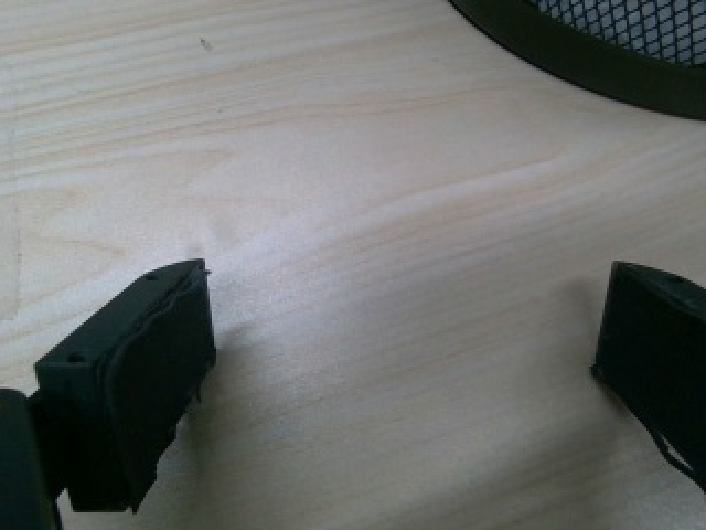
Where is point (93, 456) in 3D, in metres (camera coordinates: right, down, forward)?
(-0.034, 0.025, 0.063)

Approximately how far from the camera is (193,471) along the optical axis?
0.331 ft

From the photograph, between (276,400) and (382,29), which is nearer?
(276,400)

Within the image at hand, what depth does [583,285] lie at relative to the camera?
0.385 ft

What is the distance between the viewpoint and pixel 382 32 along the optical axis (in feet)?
0.523

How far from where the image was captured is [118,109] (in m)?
0.145

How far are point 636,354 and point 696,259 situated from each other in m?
0.055

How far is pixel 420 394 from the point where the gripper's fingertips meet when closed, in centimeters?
2.2

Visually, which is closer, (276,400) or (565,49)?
(276,400)

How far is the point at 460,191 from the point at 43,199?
0.113 meters

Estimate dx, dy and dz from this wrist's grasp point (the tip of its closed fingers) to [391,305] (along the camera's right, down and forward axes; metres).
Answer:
(-0.003, 0.002, 0.003)

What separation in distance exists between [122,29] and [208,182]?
0.240 ft

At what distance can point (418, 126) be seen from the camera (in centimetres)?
14.1

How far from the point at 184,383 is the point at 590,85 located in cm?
14.0

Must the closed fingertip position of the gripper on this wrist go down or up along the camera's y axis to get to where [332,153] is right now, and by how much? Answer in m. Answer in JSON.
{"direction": "up", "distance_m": 0.039}

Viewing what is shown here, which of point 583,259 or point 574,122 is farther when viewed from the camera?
point 574,122

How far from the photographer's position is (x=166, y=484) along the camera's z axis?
100 millimetres

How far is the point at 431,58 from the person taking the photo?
153 mm

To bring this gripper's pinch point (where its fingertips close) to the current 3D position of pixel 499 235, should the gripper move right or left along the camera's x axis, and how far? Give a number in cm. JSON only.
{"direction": "right", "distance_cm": 2.5}

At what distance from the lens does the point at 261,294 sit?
118 mm

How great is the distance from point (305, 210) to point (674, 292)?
8.5cm

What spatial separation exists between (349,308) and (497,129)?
7.1 cm

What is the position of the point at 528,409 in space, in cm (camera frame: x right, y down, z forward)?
(3.9, 3.2, 10.5)

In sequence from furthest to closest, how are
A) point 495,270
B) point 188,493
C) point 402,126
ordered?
point 402,126
point 495,270
point 188,493

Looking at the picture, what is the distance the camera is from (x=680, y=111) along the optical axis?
0.139 metres

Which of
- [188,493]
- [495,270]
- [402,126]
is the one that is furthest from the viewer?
[402,126]

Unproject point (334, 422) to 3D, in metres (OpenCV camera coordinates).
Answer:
(-0.004, 0.034, 0.104)
